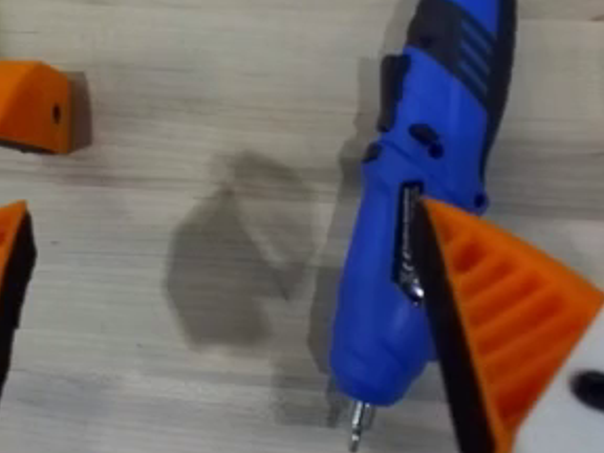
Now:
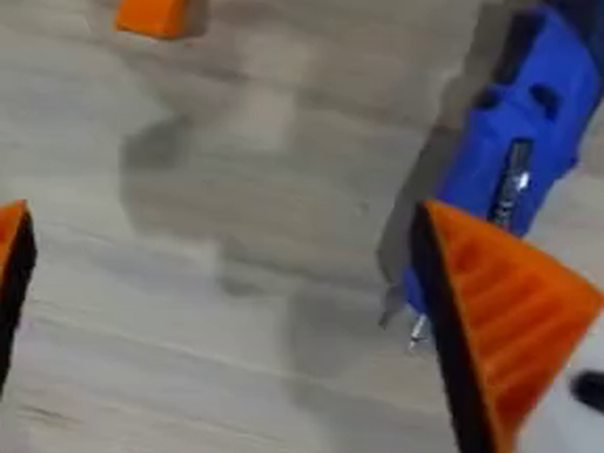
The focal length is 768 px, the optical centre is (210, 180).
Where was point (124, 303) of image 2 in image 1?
[54, 439]
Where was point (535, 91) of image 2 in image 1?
[414, 131]
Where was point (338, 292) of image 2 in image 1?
[278, 392]
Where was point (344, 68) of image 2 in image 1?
[234, 151]
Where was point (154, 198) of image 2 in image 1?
[67, 319]
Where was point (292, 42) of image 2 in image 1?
[177, 136]
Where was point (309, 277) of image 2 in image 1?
[243, 380]
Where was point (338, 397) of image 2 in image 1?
out of view
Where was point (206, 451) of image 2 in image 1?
out of view
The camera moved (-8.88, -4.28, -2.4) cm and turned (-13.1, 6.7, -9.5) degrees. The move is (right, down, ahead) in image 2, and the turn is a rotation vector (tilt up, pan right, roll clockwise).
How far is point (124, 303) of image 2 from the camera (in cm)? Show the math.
In image 1: (54, 439)
Lens distortion: small
Corrected for the turn = (54, 439) rotated by (13.1, -6.7, 9.5) degrees = (-59, 225)
Disparity in x = -59 - 124 = -183 px
Pixels from centre = -59 - 210 = -269 px
Depth = (focal length * move right - pixels from centre * move ahead) / disparity = (768 * (-8.88) - (-269) * (-2.4)) / (-183) = (-6819.84 - 645.6) / (-183) = -7465.44 / (-183) = 40.8 cm
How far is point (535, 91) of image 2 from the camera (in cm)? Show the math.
In image 1: (414, 131)
Lens distortion: small
Corrected for the turn = (414, 131) rotated by (13.1, -6.7, 9.5) degrees = (346, -19)
Disparity in x = 346 - 535 = -189 px
Pixels from centre = 346 - 210 = 136 px
Depth = (focal length * move right - pixels from centre * move ahead) / disparity = (768 * (-8.88) - 136 * (-2.4)) / (-189) = (-6819.84 - (-326.4)) / (-189) = -6493.44 / (-189) = 34.4 cm
